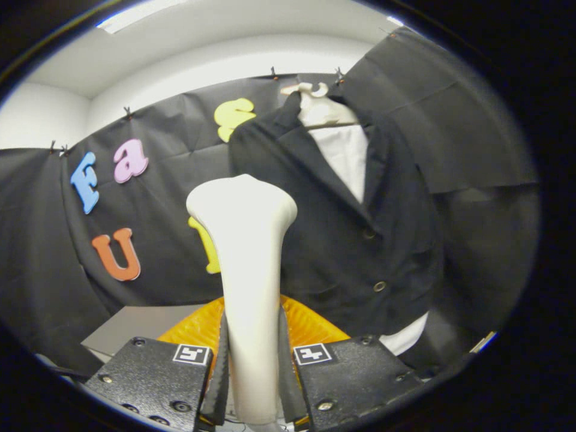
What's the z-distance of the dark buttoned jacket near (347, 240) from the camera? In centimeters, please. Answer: 31.2
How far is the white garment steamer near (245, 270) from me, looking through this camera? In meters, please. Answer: 0.113
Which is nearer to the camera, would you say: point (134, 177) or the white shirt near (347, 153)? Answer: white shirt near (347, 153)
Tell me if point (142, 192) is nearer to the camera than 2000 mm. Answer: Yes
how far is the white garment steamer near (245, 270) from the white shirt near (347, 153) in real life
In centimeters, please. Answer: 30.6
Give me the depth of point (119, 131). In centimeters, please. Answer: 55.8
